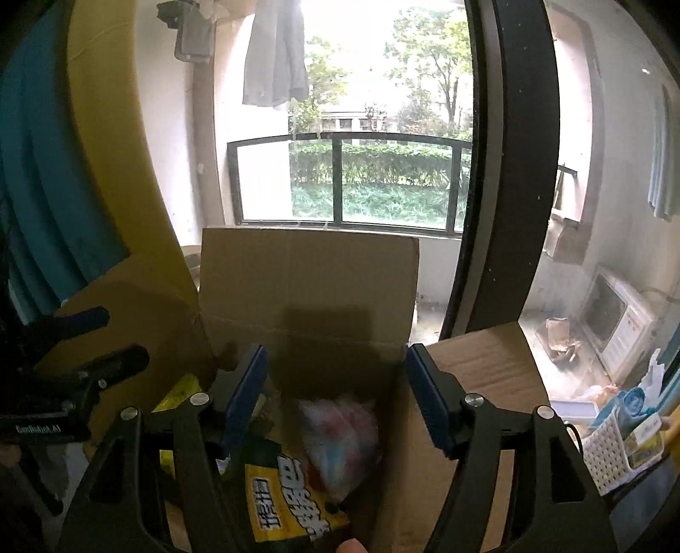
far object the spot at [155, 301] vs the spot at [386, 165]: The spot at [386, 165]
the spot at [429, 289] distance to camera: 1.73 meters
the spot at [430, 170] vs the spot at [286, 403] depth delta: 1.20 meters
